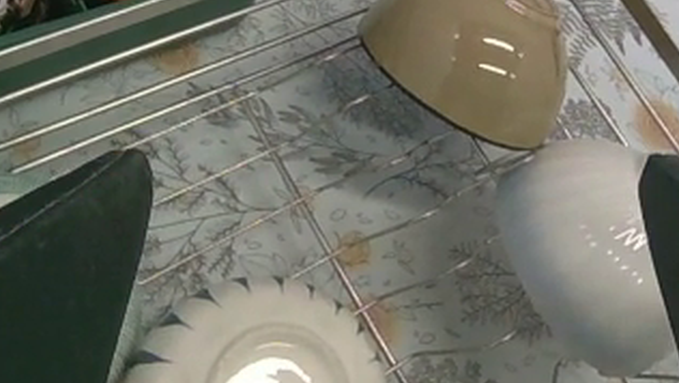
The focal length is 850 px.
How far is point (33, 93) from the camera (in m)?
0.412
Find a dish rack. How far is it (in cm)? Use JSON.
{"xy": [297, 166], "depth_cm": 45.2}
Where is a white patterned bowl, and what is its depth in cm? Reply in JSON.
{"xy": [570, 214], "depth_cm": 37.3}
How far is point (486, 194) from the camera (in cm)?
48.8
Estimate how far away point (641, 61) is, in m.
0.584
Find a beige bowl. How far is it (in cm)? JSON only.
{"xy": [465, 33], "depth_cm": 38.9}
